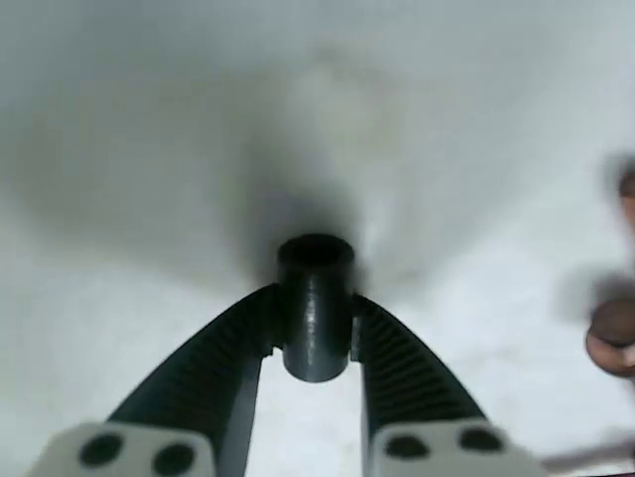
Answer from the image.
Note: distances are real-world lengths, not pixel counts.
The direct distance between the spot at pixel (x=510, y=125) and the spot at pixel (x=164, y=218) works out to 3.5 inches.
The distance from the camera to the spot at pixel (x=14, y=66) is 4.0 inches.
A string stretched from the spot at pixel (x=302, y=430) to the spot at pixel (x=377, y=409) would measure 3.4 inches.
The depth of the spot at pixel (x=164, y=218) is 4.7 inches.
